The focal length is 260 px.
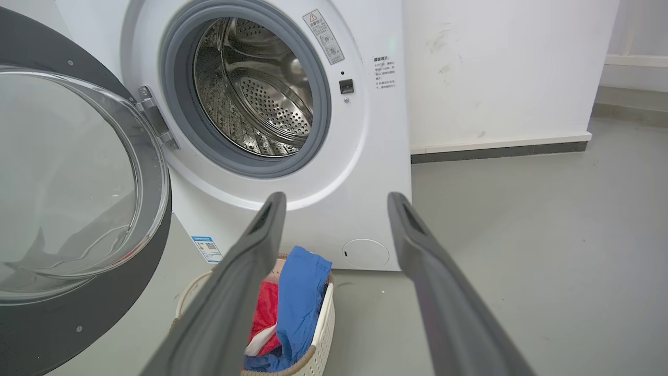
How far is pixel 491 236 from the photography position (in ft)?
2.35

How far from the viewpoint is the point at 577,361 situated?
17.24 inches

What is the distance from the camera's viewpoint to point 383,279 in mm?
673

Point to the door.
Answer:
[79, 323]

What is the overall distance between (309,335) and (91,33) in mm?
672

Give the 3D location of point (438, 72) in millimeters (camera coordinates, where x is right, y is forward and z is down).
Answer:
(379, 912, -401)

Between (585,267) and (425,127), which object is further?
(425,127)

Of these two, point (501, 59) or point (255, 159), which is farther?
point (501, 59)

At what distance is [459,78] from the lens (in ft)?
2.97

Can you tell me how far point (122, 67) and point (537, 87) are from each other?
1182mm

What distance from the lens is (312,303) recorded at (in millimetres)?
470

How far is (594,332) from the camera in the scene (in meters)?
0.47

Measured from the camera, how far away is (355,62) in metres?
0.41

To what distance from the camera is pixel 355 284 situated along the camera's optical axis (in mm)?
674

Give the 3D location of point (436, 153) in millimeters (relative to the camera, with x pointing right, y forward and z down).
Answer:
(437, 1075, -135)

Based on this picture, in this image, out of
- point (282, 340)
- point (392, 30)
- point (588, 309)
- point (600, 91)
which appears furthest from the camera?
point (600, 91)

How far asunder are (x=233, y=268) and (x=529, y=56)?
43.53 inches

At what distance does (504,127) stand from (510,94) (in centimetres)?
12.3
